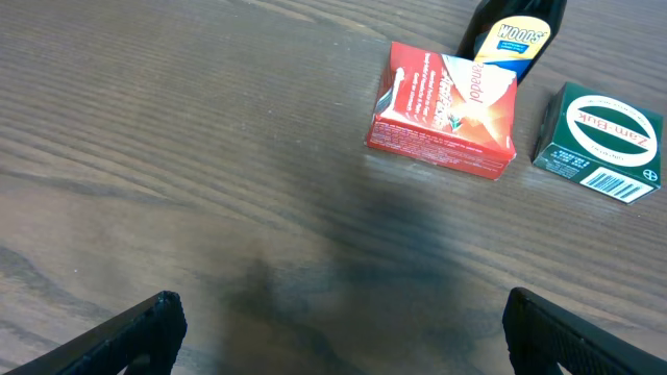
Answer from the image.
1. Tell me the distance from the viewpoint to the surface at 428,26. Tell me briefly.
The distance from the camera to the surface at 428,26 is 29 centimetres.
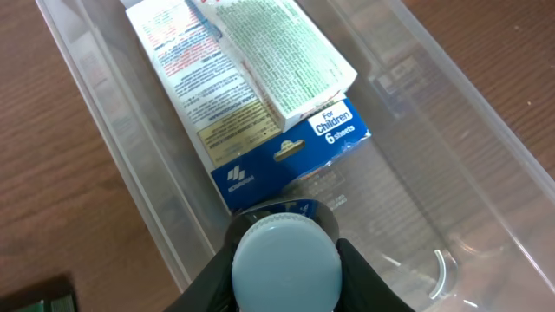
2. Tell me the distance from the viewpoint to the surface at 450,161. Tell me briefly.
The distance from the camera to the surface at 450,161 is 20 centimetres.
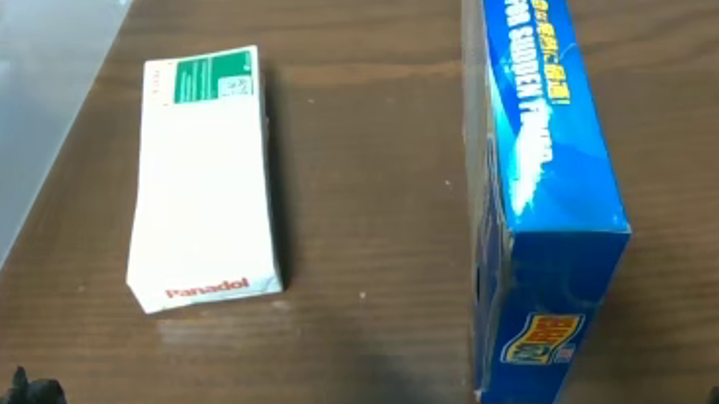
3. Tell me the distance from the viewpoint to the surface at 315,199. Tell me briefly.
The distance from the camera to the surface at 315,199 is 27 centimetres.
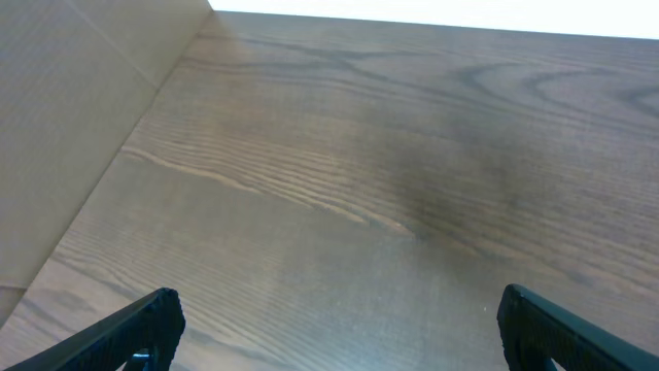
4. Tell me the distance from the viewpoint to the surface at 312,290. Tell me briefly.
The distance from the camera to the surface at 312,290 is 40 centimetres.
